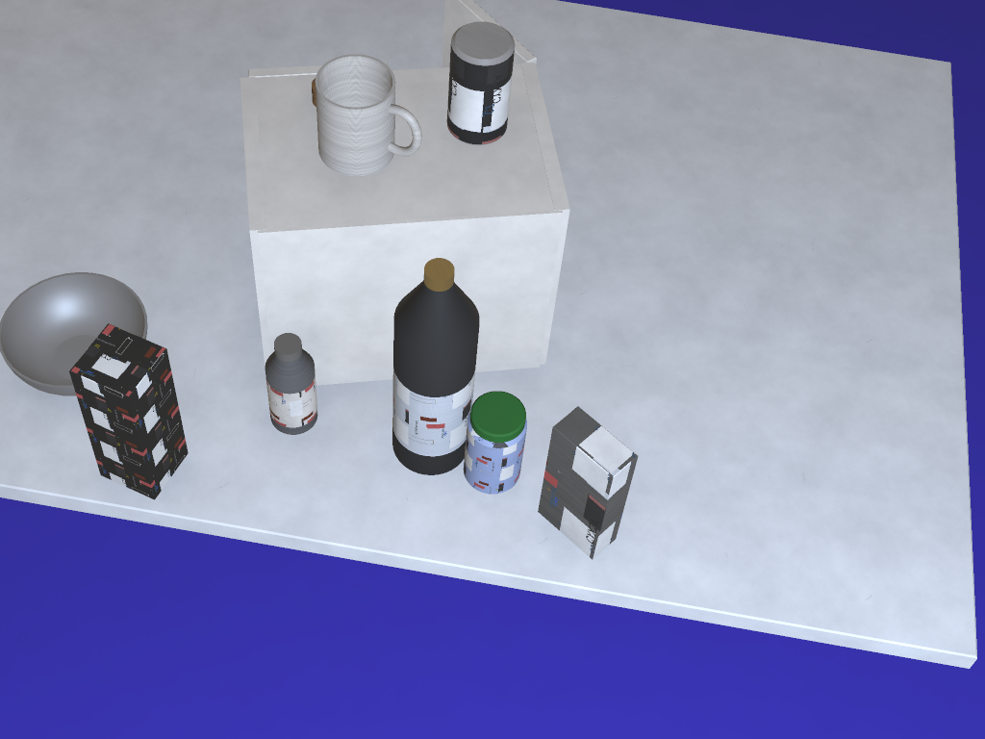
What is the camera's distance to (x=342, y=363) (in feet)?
5.403

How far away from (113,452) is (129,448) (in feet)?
0.116

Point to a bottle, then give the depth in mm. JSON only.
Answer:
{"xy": [291, 386], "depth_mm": 1555}

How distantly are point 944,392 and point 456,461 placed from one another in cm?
60.9

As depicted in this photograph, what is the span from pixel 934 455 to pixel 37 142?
121.1cm

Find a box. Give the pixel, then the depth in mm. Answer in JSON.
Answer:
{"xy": [130, 410], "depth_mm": 1429}

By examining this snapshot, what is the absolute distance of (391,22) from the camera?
2061 mm

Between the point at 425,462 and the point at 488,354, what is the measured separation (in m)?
0.164

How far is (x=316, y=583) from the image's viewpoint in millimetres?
2284

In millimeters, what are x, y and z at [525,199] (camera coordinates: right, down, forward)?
(35, -179, 1496)

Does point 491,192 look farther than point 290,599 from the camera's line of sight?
No

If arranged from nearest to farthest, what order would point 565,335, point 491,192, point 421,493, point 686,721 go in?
point 491,192 → point 421,493 → point 565,335 → point 686,721

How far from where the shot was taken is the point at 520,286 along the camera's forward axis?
5.180 ft

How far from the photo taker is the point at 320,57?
2008mm

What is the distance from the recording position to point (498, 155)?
1.532 metres

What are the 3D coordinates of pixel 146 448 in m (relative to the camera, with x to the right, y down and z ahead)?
(-0.365, 0.084, 1.496)

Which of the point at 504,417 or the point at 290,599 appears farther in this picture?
the point at 290,599

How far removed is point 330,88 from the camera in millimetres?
1487

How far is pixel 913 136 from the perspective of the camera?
199.0 cm
